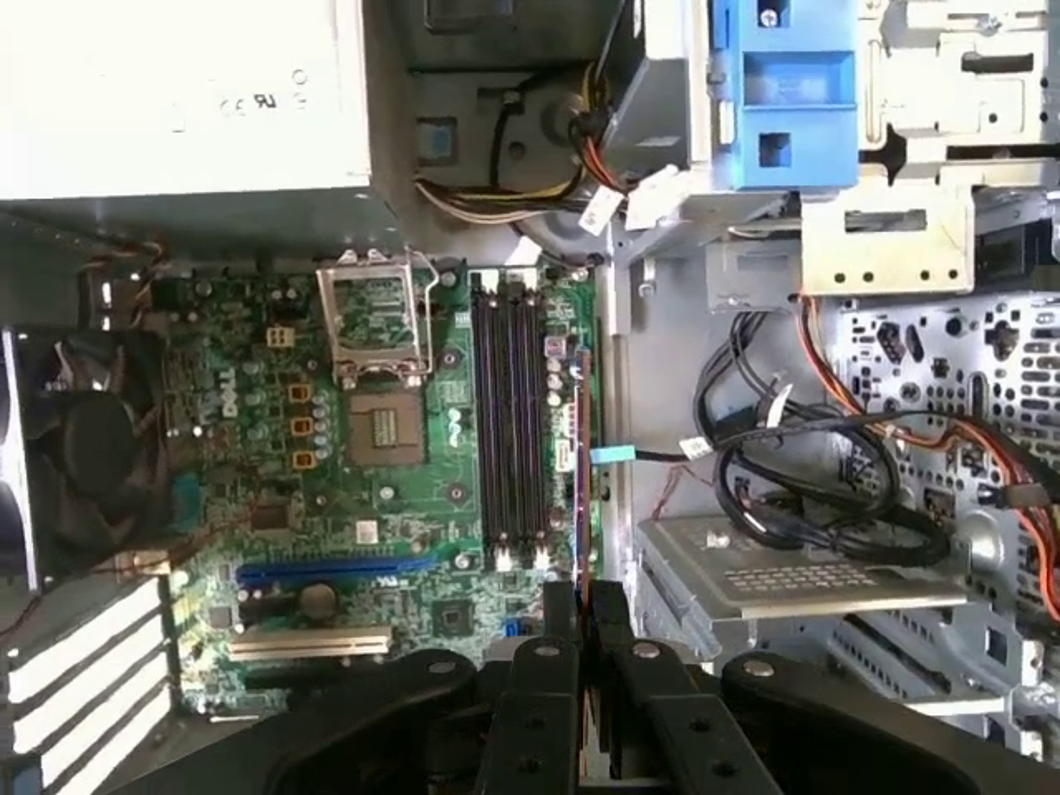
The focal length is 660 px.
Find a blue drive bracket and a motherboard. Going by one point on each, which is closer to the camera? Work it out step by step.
Blue drive bracket: at (785, 58), depth ≈ 20.8 cm
Motherboard: at (381, 505), depth ≈ 36.5 cm
Compare the depths: 20.8 < 36.5
Answer: blue drive bracket
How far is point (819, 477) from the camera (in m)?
0.392
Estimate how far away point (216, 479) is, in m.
0.360
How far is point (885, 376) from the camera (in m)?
0.349
